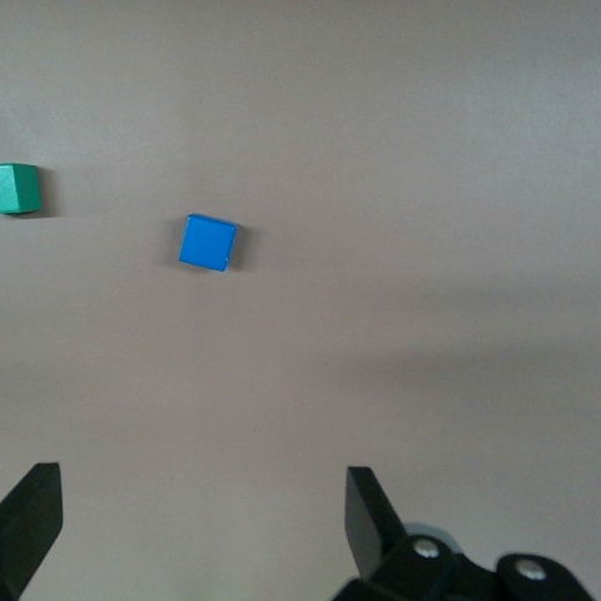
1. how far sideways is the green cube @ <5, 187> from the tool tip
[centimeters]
left by 22.9
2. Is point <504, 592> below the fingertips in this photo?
yes
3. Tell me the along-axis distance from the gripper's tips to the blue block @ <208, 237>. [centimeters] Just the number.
34.6
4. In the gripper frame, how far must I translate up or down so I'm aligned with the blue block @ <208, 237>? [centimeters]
up by 8.7
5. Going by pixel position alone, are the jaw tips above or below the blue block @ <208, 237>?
below
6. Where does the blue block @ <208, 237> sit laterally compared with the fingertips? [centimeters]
left by 1.9
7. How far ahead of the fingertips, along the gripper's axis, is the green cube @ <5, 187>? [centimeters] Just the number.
35.4
